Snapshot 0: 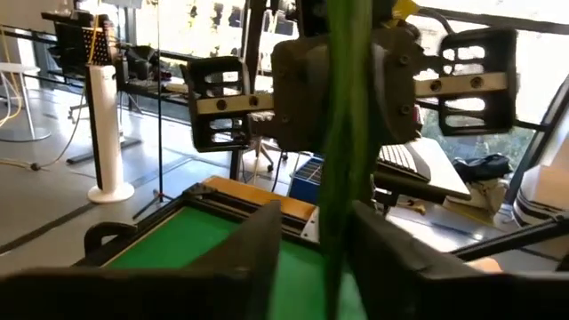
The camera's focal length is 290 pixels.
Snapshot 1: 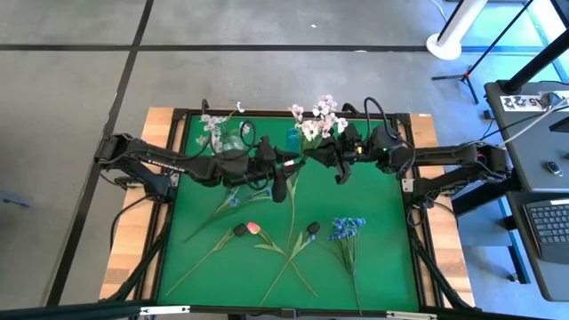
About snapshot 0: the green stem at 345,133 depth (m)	0.1
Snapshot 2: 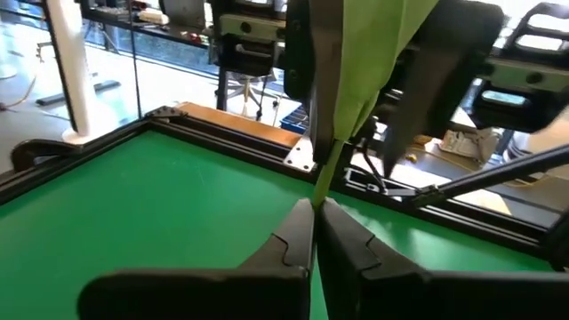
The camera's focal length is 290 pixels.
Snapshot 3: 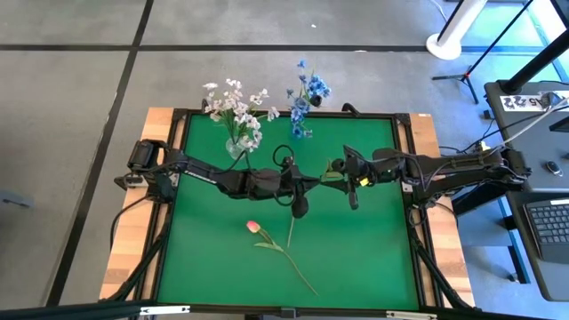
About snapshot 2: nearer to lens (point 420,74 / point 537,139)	point 420,74
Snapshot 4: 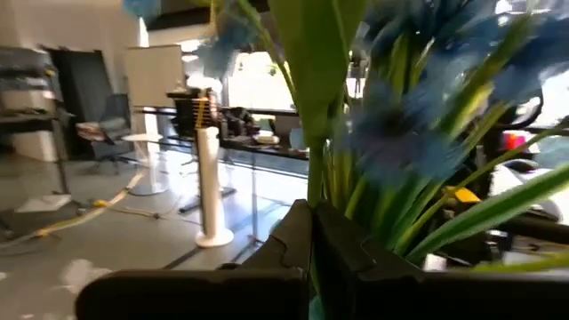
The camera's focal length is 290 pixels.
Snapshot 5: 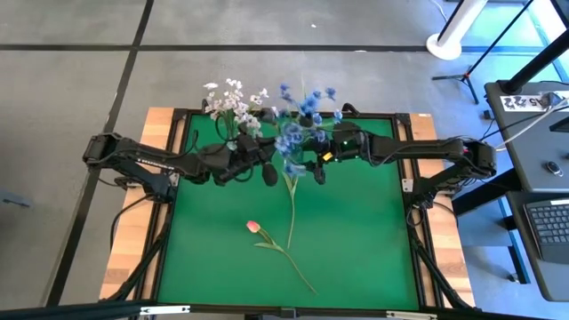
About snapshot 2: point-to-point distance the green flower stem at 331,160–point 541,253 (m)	0.5
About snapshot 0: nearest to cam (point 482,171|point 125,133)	point 482,171
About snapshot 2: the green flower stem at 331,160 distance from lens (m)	0.1
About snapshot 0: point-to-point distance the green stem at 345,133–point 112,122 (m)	2.5
